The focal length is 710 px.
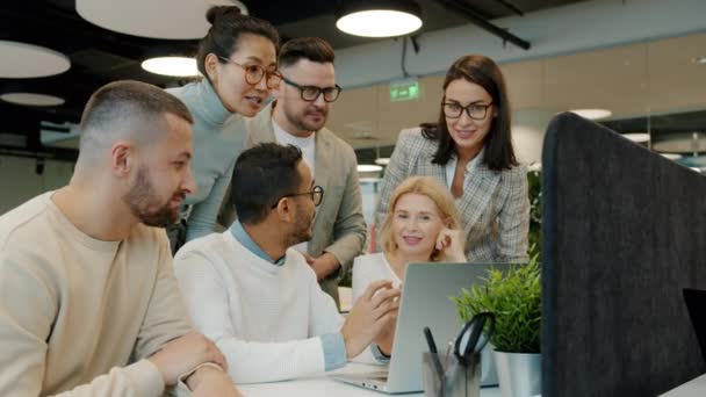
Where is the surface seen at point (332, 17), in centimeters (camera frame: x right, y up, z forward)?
(-20, 178, 698)

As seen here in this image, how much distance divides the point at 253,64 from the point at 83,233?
45.1 inches

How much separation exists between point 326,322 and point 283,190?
1.29ft

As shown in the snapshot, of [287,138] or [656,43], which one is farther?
[656,43]

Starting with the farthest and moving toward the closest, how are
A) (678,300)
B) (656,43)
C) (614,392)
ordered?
(656,43) > (678,300) > (614,392)

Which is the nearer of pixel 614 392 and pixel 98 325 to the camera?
pixel 614 392

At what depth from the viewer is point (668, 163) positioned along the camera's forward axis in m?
1.26

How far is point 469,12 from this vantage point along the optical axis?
625cm

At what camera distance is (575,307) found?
90 centimetres

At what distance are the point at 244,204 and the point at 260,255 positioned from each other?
0.52ft

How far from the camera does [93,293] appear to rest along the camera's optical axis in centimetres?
135

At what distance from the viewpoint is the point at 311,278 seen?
203 cm

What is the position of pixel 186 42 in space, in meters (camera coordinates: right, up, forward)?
(-1.45, 1.36, 6.15)

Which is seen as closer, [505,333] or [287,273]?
[505,333]

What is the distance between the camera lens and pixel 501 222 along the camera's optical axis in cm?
254

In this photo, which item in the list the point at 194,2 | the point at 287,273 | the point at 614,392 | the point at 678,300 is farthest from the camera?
the point at 194,2

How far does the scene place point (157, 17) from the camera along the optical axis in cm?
429

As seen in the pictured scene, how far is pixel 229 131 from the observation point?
2.39m

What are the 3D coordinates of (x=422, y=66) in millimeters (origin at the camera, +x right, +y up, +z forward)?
(731, 1395, 7477)

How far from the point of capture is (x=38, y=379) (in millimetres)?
1185

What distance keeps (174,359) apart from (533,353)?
0.69m

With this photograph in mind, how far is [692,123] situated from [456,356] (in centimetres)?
584

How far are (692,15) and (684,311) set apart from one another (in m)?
5.42
